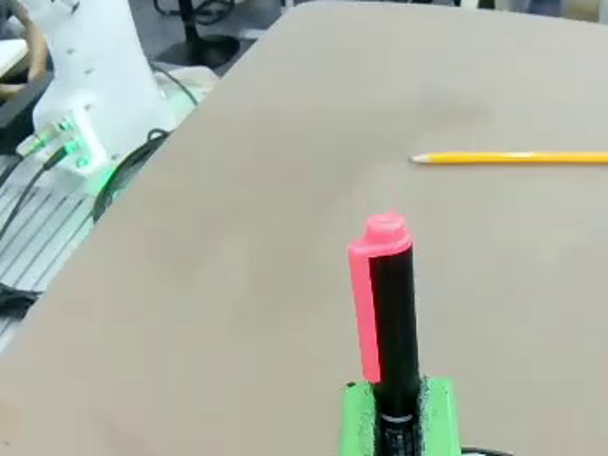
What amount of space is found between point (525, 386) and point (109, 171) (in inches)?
22.74

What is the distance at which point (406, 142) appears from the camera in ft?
1.619

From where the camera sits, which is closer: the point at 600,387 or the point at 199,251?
the point at 600,387

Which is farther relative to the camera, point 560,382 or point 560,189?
point 560,189

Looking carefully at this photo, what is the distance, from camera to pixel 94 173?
743mm

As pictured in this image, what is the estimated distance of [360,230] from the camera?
42.6 centimetres

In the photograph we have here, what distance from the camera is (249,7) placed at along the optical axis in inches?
109.77

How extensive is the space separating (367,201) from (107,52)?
41.6 centimetres

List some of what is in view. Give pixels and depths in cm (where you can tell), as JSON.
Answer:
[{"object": "pen", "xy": [380, 296]}, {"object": "pencil", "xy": [527, 158], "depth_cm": 45.2}]

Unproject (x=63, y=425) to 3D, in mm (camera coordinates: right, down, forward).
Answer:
(-148, 115, 346)

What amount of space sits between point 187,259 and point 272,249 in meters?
0.060

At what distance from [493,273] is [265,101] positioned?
28.7 centimetres

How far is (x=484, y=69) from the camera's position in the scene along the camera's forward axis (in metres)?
0.564

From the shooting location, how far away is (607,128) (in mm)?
474

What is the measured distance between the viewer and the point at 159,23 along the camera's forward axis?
111.78 inches

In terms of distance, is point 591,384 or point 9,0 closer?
point 591,384

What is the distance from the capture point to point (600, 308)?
1.128 ft

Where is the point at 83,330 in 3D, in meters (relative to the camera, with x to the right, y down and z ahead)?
(-0.149, 0.066, 0.400)
